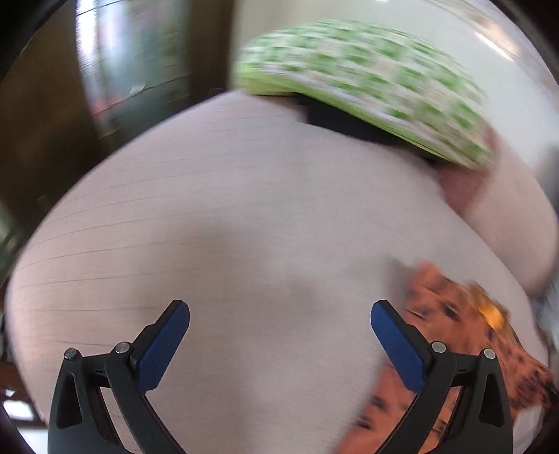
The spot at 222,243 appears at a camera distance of 8.3 in.
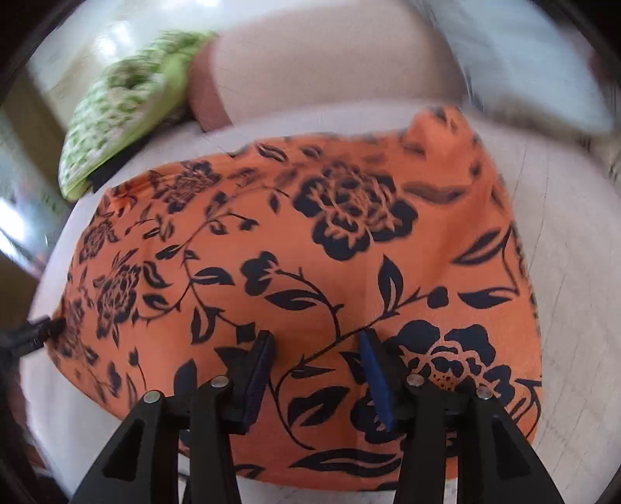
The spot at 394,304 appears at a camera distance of 4.7 in.
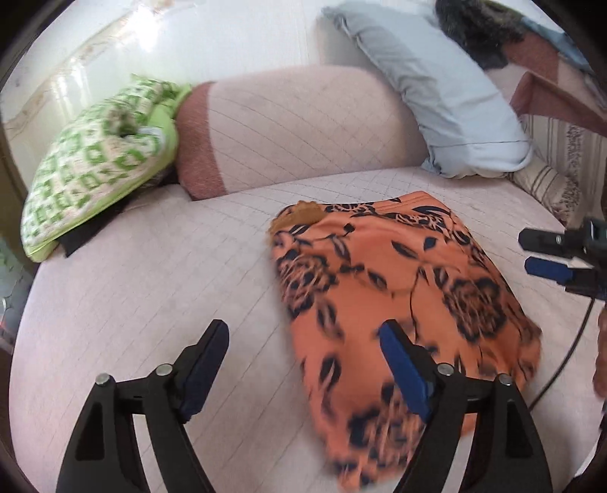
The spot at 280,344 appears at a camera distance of 8.3 in.
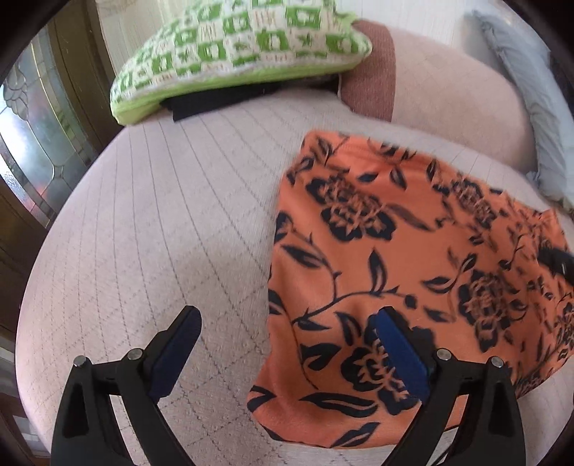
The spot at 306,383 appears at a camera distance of 4.1 in.
